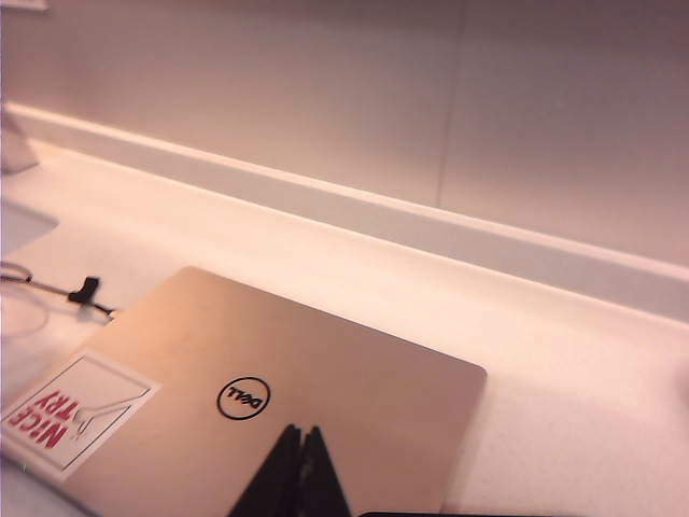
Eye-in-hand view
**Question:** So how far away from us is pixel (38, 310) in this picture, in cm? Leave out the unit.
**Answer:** 49.3

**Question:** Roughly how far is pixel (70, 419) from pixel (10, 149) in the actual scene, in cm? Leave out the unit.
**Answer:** 56.3

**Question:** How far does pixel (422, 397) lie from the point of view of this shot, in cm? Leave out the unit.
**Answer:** 37.7

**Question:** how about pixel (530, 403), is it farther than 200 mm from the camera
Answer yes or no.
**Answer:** yes

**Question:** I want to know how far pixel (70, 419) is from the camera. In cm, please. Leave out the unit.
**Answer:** 36.3

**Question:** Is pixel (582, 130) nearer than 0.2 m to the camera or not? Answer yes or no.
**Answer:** no

